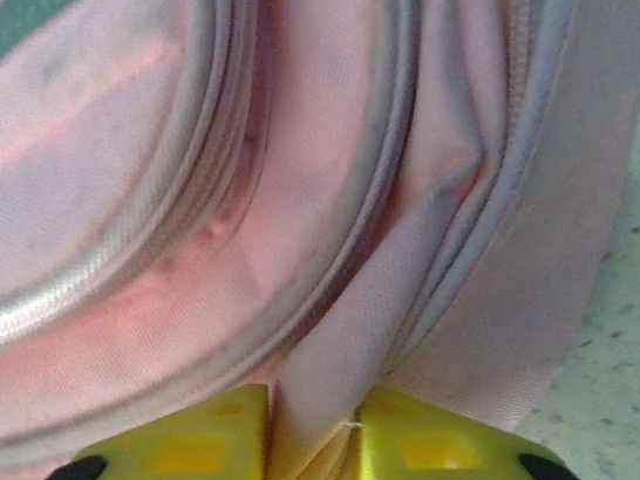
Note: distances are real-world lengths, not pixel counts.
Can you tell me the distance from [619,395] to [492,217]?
0.193 ft

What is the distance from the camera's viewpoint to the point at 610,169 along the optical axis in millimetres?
114

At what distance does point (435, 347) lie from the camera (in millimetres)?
113

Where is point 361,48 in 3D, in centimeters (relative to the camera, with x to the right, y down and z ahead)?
(1.0, -4.7, 11.2)

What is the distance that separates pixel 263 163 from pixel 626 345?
10.4cm

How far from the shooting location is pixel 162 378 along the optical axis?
0.399ft

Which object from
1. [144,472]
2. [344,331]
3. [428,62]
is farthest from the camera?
[428,62]

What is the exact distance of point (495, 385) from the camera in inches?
4.66

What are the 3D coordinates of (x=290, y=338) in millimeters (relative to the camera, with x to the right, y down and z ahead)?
(-8, 25, 116)

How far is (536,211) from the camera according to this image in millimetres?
113

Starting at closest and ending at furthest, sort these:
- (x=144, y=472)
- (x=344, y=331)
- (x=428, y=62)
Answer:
(x=144, y=472) → (x=344, y=331) → (x=428, y=62)

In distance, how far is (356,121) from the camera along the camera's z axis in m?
0.112

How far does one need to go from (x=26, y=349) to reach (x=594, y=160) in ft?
0.530

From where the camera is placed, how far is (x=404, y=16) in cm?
10.9

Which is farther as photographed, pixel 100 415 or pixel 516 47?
pixel 100 415

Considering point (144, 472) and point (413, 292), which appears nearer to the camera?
point (144, 472)

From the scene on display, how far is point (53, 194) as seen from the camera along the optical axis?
0.126 meters

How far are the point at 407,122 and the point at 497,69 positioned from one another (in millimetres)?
24

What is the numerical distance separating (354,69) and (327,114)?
0.041ft

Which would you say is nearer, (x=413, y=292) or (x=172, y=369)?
(x=413, y=292)

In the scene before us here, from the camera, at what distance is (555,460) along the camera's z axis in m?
0.062

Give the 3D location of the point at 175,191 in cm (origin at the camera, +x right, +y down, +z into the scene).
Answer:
(-3.7, -1.3, 11.7)

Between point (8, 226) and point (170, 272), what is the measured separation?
0.050 m
